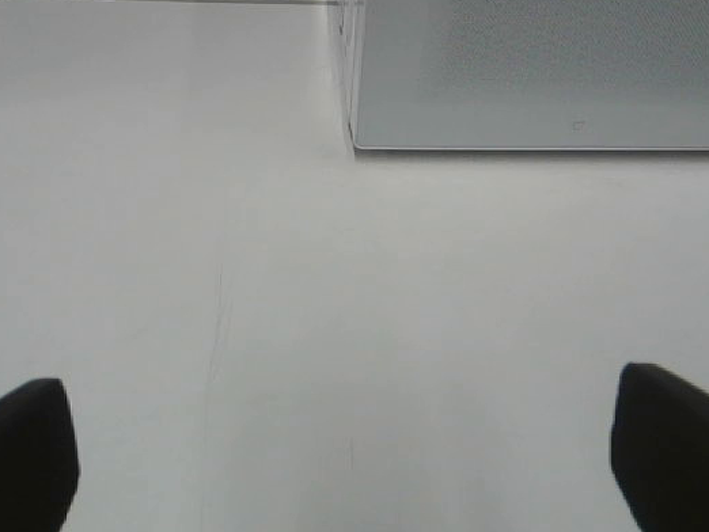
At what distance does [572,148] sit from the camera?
0.536 meters

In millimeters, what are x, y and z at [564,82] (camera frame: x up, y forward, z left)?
(132, 483, -151)

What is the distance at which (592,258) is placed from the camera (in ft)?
1.584

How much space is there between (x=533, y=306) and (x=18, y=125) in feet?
1.411

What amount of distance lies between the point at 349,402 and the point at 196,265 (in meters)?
0.148

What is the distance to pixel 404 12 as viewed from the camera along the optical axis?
42.7 cm

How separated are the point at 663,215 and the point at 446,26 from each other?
0.222 meters

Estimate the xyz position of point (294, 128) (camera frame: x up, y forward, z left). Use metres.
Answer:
(0.116, 0.562, 0.051)

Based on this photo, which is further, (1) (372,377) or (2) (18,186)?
(2) (18,186)

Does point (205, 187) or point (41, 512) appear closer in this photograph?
point (41, 512)

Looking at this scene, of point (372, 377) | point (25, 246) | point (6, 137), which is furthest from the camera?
point (6, 137)

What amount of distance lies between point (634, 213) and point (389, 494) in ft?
0.959

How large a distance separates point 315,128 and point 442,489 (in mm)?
317

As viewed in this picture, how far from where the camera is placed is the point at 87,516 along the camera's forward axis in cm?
35.6

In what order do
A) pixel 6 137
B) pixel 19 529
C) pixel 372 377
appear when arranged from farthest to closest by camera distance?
pixel 6 137, pixel 372 377, pixel 19 529

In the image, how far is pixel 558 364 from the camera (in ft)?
1.402

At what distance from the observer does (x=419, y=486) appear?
0.373 meters

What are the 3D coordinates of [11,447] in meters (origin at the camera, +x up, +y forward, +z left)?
(-0.027, 0.100, 0.050)

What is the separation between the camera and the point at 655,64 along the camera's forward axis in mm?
475

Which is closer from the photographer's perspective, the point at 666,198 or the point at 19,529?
the point at 19,529

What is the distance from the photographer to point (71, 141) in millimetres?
540

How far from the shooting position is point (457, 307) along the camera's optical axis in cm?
45.2

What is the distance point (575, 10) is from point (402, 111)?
0.132 meters
